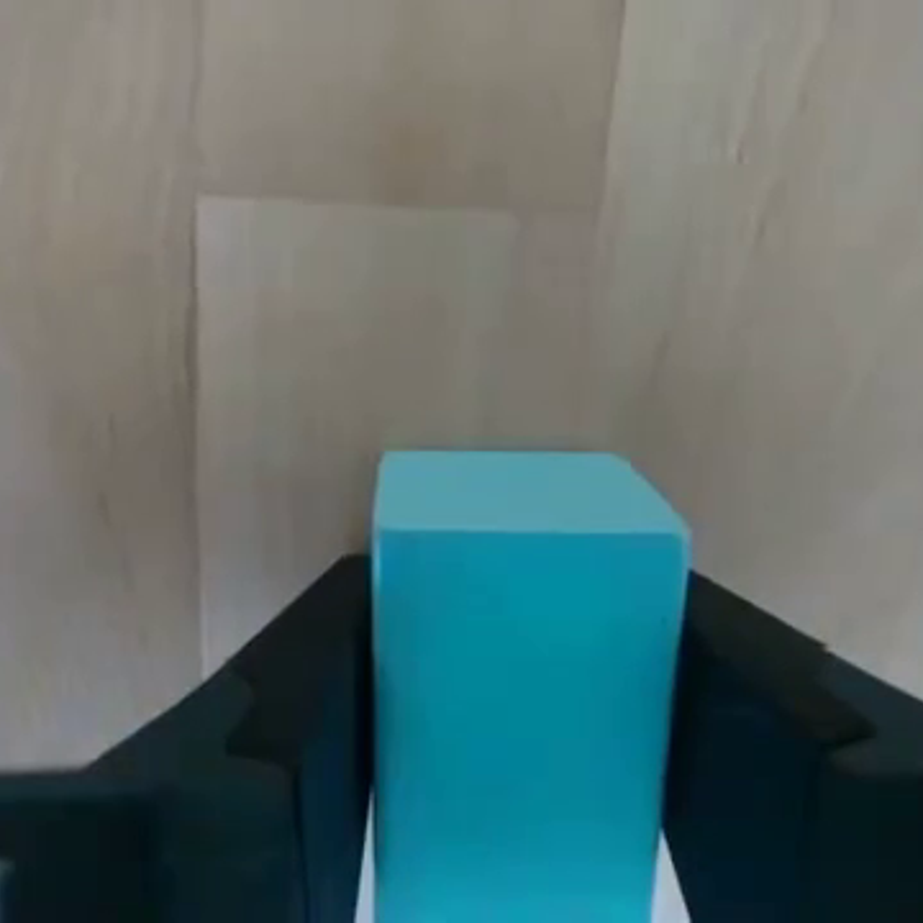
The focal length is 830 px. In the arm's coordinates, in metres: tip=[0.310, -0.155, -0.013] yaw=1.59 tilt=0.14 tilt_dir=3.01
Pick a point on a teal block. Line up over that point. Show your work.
Teal block: pixel (532, 539)
Spot straight below the gripper: (505, 596)
Offset right in the image ≈ -0.002 m
Offset up in the image ≈ 0.018 m
Image right, in the arm's axes = (cos(yaw), sin(yaw)) = (cos(1.59), sin(1.59)) = (-0.019, 1.000)
Image up, in the arm's axes = (-sin(yaw), cos(yaw)) = (-1.000, -0.019)
Move = offset right * image right + offset up * image up = -0.002 * (-0.019, 1.000) + 0.018 * (-1.000, -0.019) = (-0.018, -0.002) m
Goal = tip + move = (0.310, -0.155) + (-0.018, -0.002) = (0.292, -0.157) m
Distance to move = sqrt((-0.018)^2 + (-0.002)^2) = 0.018 m
Lined up before moving (within 0.02 m)? 0.018 < 0.02, so yes
